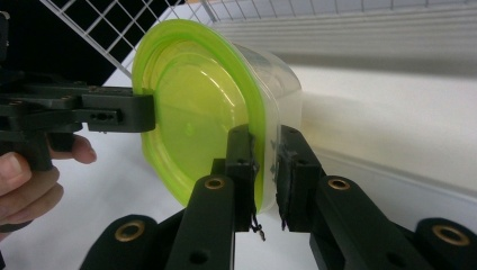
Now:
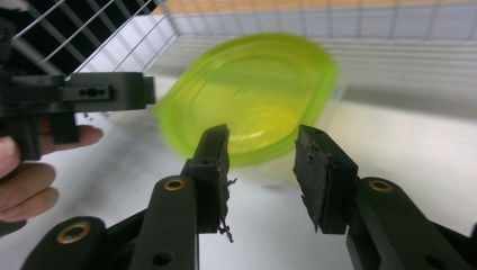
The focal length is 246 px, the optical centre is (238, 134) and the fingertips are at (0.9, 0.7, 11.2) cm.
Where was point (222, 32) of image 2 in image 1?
[254, 14]
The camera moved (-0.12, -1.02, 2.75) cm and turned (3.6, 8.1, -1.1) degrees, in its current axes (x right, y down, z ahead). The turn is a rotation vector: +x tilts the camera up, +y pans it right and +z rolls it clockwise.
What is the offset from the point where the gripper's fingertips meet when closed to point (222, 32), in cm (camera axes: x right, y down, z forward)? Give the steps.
Match in image 1: (254, 14)
Lens distortion: small
Without the rotation = (254, 14) rotated by (-3.6, -8.1, 1.1) degrees = (221, 33)
Shift in x = 221 - 222 = -1 px, too small to triangulate
Estimated depth ~ 31.1 cm
Right of the camera ~ -2.0 cm
Down from the camera ~ -13.1 cm
Offset = (right, down, depth) - fingertips = (-2.0, -13.1, 31.1) - (0.9, 0.7, 11.2) = (-2.9, -13.8, 19.9) cm
Between the fingers? no
